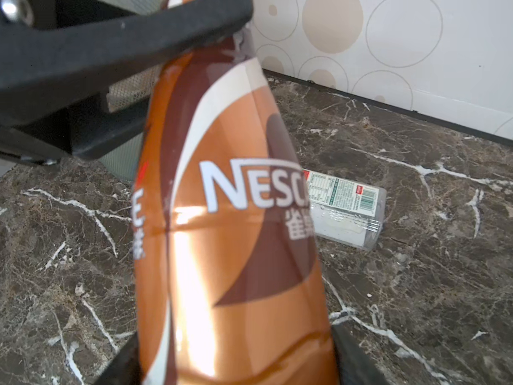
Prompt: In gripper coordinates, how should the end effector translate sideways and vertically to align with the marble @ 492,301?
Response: 0.262 m to the right, 0.148 m down

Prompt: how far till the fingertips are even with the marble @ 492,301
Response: 0.151 m

